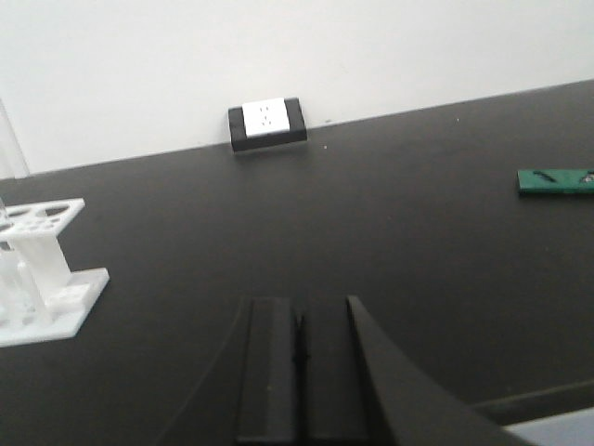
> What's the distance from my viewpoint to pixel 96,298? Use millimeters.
roughly 467 millimeters
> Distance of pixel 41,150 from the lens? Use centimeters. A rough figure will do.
roughly 93 centimeters
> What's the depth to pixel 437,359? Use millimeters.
roughly 336 millimeters
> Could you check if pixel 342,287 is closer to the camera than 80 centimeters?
yes
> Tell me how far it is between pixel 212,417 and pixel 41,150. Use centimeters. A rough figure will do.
roughly 100 centimeters
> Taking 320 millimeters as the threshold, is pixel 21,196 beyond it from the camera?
yes
